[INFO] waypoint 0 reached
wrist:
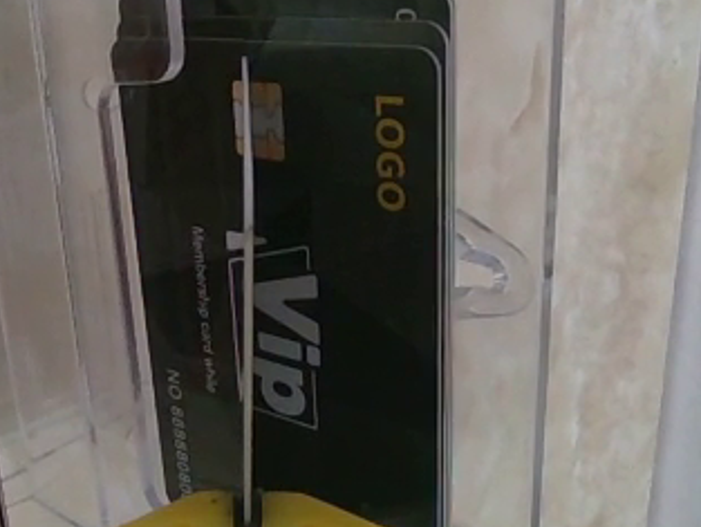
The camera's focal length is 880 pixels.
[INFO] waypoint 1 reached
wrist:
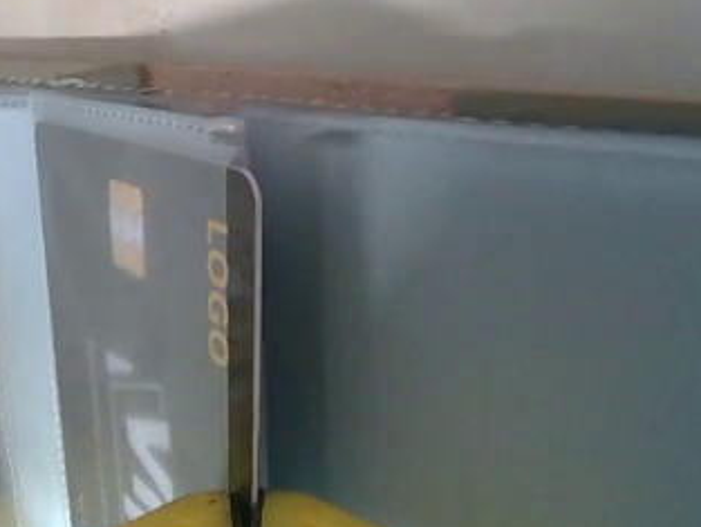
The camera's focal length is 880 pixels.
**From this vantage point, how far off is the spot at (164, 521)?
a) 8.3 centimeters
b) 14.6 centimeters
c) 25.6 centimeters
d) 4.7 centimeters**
a)

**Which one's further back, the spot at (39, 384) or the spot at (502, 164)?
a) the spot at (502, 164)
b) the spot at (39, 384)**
b)

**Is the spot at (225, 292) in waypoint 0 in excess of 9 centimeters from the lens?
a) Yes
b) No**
a)

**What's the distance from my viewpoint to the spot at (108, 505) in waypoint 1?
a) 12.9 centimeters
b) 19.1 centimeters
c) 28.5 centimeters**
a)

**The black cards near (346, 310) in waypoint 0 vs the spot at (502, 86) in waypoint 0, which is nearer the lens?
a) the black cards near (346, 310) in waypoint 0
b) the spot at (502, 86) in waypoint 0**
a)

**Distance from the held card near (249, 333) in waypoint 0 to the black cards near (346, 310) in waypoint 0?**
1.8 centimeters.

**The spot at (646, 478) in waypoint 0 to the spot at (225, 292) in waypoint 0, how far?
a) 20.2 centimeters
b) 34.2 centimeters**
b)

